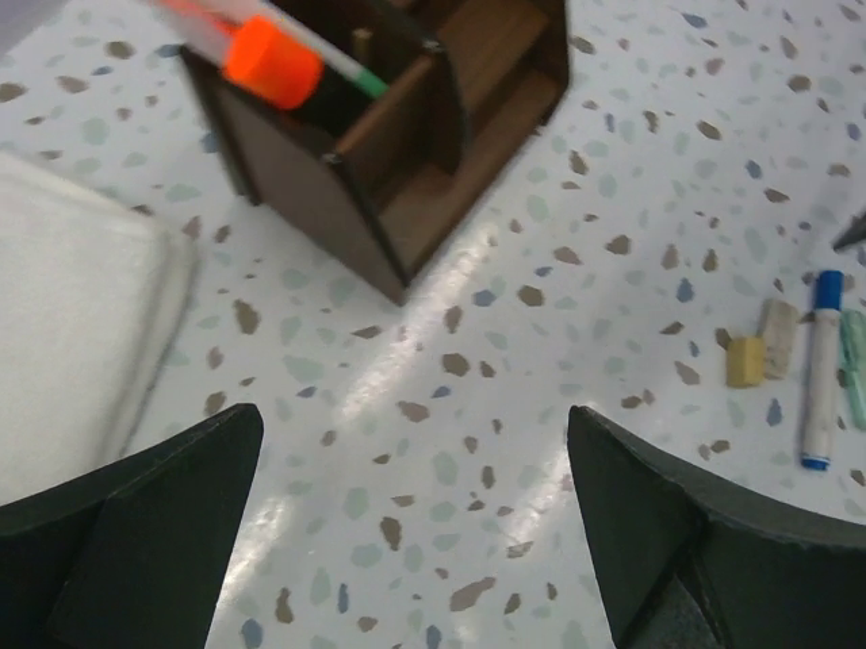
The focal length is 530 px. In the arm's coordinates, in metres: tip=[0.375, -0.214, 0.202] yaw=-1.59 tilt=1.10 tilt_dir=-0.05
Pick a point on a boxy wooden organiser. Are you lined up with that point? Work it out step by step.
Boxy wooden organiser: at (476, 54)
Going straight down, the gripper lands at: (405, 443)
Offset right in the image: about 0.035 m
Offset up in the image: about 0.213 m
Image right, in the arm's axes = (cos(yaw), sin(yaw)) = (cos(-1.59), sin(-1.59)) = (-0.019, -1.000)
Image up, in the arm's axes = (-sin(yaw), cos(yaw)) = (1.000, -0.019)
Move = offset right * image right + offset up * image up = 0.035 * (-0.019, -1.000) + 0.213 * (1.000, -0.019) = (0.212, -0.039) m
New position = tip + move = (0.375, -0.214) + (0.212, -0.039) = (0.587, -0.253) m
Distance to move = sqrt(0.212^2 + (-0.039)^2) = 0.216 m
Lined up (within 0.02 m)? 0.216 >= 0.02, so no
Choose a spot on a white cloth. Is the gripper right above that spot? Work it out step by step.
White cloth: at (95, 273)
Going straight down, the gripper lands at: (405, 443)
Offset right in the image: about -0.178 m
Offset up in the image: about 0.090 m
Image right, in the arm's axes = (cos(yaw), sin(yaw)) = (cos(-1.59), sin(-1.59)) = (-0.019, -1.000)
Image up, in the arm's axes = (-sin(yaw), cos(yaw)) = (1.000, -0.019)
Move = offset right * image right + offset up * image up = -0.178 * (-0.019, -1.000) + 0.090 * (1.000, -0.019) = (0.093, 0.176) m
New position = tip + move = (0.375, -0.214) + (0.093, 0.176) = (0.468, -0.038) m
Distance to move = sqrt(0.093^2 + 0.176^2) = 0.199 m
Lined up (within 0.02 m)? 0.199 >= 0.02, so no
